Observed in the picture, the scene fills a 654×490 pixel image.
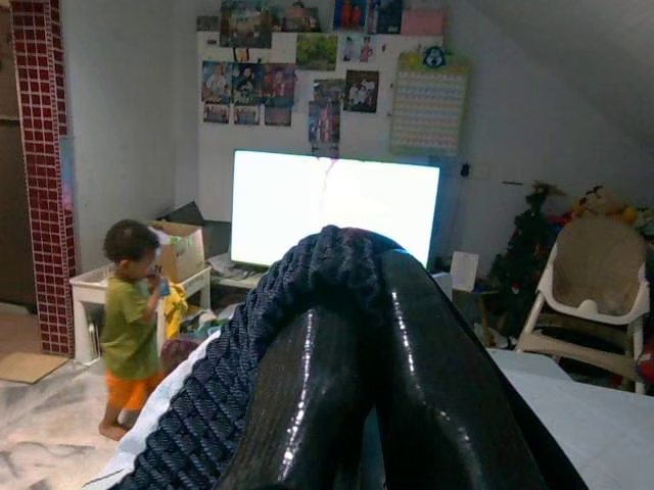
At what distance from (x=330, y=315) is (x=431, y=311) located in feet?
0.053

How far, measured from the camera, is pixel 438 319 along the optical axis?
0.066 meters

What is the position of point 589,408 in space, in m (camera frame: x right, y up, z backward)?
(0.389, -0.252, -0.615)

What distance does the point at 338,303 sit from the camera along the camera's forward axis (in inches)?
2.73

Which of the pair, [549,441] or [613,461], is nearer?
[549,441]

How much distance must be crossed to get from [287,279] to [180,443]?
57 mm

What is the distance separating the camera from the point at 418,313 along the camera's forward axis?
6.6 centimetres

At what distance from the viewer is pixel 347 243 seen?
0.079 m

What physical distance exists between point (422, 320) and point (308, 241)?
0.101ft

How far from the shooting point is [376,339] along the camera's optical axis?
0.068 meters

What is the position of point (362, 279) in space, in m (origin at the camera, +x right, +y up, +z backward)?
(0.006, -0.007, -0.072)

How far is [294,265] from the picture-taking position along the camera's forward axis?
0.252ft

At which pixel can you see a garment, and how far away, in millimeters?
(220, 398), 98 millimeters

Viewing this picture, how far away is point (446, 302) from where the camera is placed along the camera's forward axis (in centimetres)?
7.5

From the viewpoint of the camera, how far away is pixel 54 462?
1.299 m

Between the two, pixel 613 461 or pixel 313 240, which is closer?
pixel 313 240

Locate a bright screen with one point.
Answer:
(333, 209)
